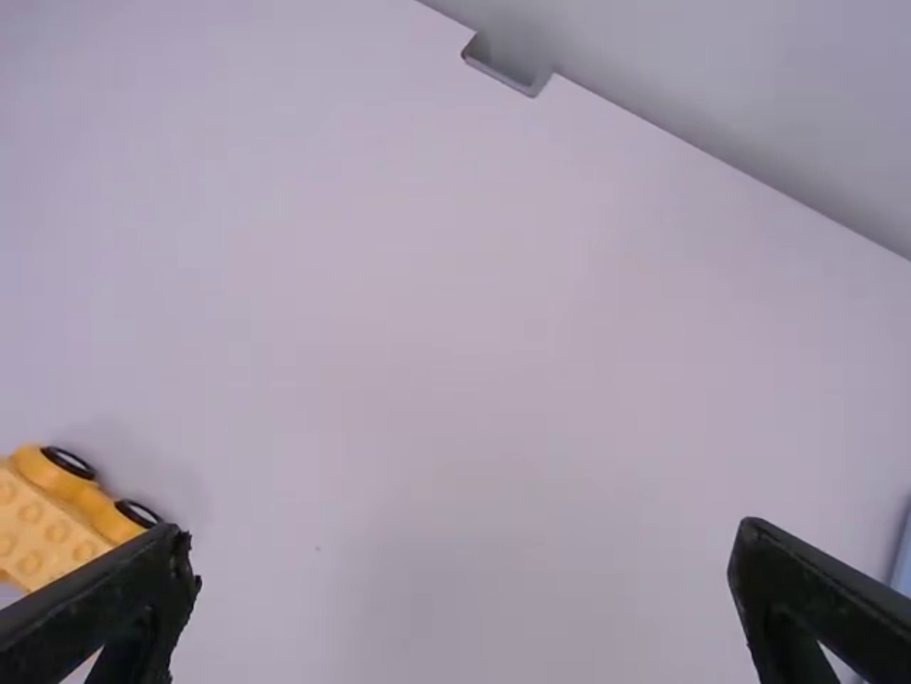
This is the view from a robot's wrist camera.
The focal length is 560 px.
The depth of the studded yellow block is 10.0 inches.
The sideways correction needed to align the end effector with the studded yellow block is 7.2 inches to the left.
